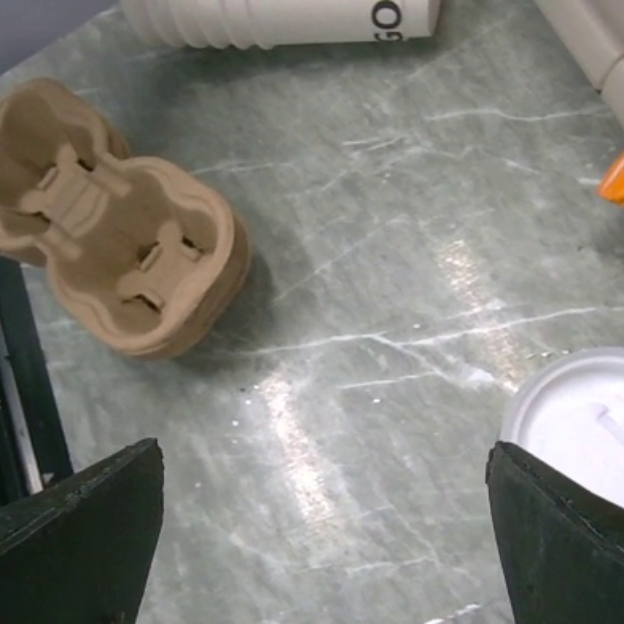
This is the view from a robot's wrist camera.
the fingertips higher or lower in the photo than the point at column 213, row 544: higher
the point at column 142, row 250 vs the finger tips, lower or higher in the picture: higher
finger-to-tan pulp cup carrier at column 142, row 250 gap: 29 cm
